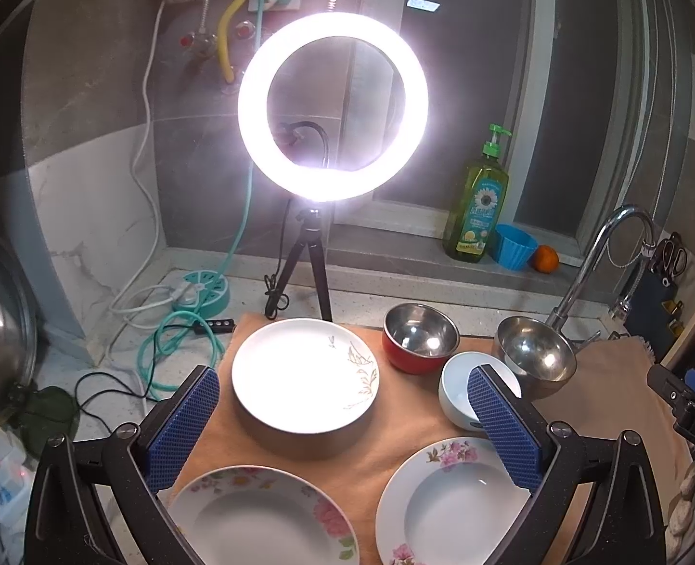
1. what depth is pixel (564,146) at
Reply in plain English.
The depth of pixel (564,146) is 51.4cm.
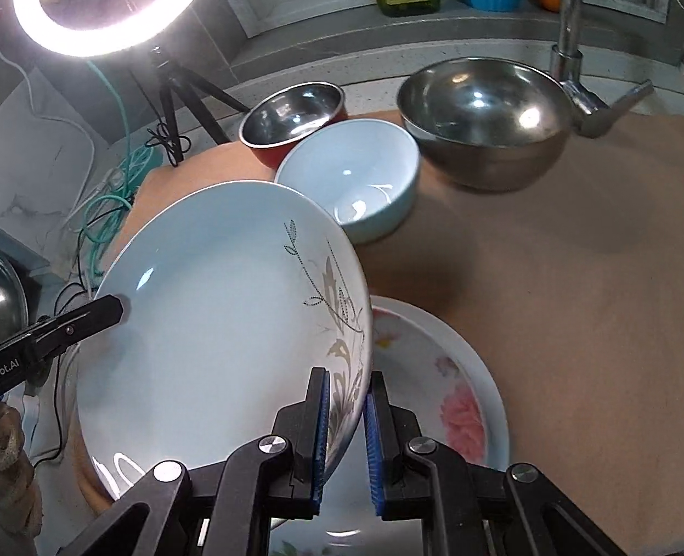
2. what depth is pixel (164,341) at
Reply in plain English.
The depth of pixel (164,341) is 16.9cm.
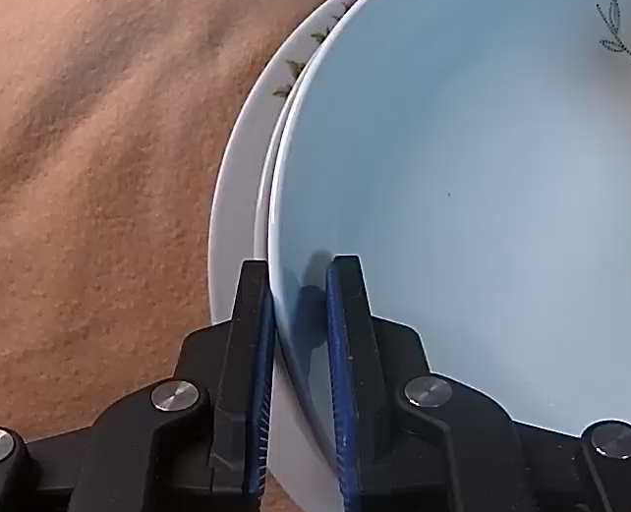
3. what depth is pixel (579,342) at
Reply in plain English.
The depth of pixel (579,342) is 15.8cm.
